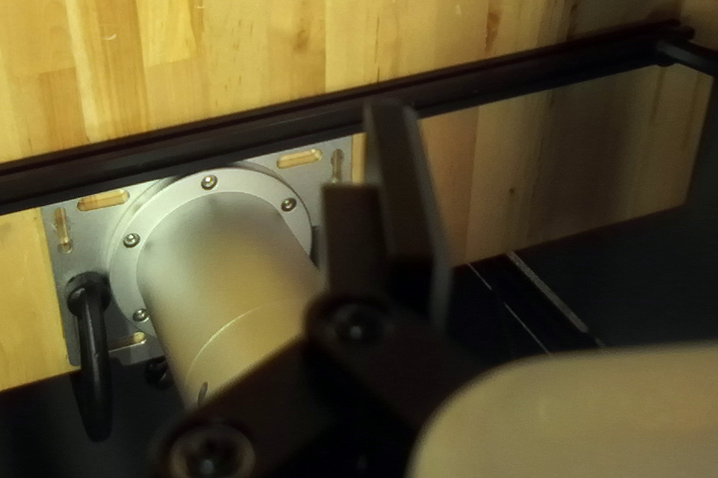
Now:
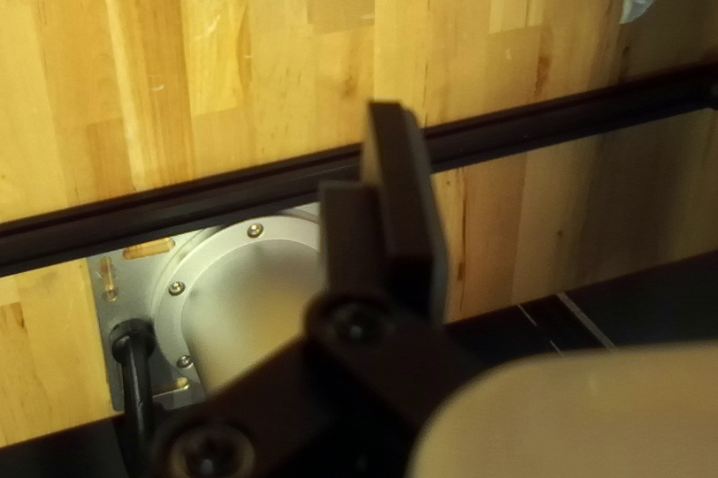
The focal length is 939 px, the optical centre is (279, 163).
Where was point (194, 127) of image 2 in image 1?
[147, 78]
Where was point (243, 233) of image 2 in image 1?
[197, 185]
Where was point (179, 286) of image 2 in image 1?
[134, 238]
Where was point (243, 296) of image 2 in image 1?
[199, 250]
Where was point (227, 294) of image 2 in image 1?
[182, 247]
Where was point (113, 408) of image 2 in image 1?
[70, 363]
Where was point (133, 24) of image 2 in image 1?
out of view
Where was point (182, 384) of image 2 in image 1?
[139, 339]
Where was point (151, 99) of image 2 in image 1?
[103, 48]
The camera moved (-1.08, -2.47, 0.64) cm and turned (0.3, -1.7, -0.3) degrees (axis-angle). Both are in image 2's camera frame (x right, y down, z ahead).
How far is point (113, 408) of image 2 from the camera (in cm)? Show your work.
In image 1: (70, 363)
Lens distortion: small
Without the rotation = (70, 363) rotated by (-0.3, 1.7, 0.3) degrees = (98, 366)
Parallax in y = 366 - 408 = -42 px
Pixels from centre = 366 - 163 = 203 px
Depth = (focal length · move down - pixels from centre · move ahead) / parallax = (939 · (-2.47) - 203 · 0.64) / (-42) = (-2319.33 - 129.92) / (-42) = -2449.25 / (-42) = 58.3 cm
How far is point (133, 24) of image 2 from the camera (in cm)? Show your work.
In image 1: out of view, so can't triangulate
Estimated depth ≈ 46.1 cm
